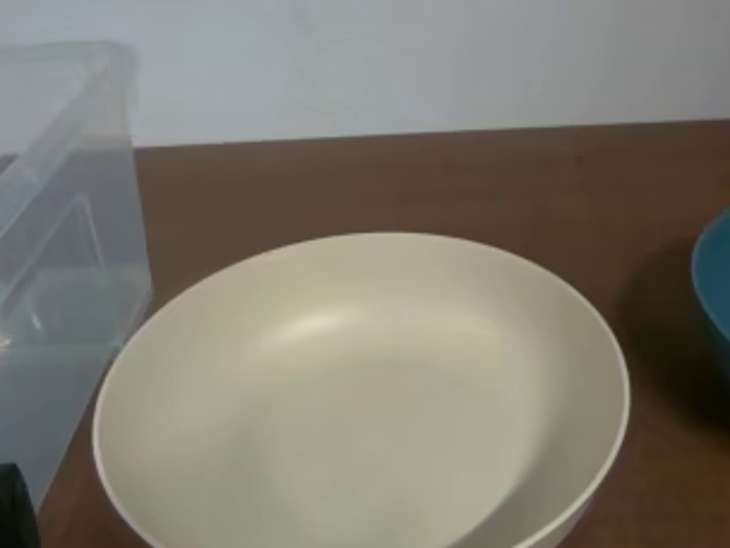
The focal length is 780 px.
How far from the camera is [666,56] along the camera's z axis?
582 millimetres

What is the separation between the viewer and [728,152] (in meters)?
0.548

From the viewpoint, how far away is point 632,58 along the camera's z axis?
585 millimetres

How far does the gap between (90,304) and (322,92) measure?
30.6 centimetres

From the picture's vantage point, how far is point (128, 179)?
40.0 centimetres

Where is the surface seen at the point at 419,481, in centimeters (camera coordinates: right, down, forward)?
(2.2, 8.3, 32.0)

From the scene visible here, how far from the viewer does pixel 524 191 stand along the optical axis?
0.522 metres

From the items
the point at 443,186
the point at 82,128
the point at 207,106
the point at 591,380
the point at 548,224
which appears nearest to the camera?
the point at 591,380

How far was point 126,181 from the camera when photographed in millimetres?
397

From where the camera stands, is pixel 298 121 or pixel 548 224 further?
pixel 298 121

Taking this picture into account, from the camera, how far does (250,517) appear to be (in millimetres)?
314

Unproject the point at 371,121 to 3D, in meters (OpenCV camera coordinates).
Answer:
(0.006, -0.123, 0.624)

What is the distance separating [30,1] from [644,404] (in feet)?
1.701

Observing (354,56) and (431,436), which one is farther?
(354,56)

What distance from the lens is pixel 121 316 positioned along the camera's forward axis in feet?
1.341

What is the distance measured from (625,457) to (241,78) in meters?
0.422

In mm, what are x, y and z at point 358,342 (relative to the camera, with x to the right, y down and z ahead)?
(-2, 33, 389)

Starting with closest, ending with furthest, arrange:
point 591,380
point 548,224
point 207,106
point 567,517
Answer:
point 567,517, point 591,380, point 548,224, point 207,106

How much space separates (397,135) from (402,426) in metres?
0.325

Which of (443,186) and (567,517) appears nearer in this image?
(567,517)

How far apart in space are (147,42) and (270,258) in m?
0.302

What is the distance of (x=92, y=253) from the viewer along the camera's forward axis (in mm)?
365

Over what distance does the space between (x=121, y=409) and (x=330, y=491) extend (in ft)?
0.287
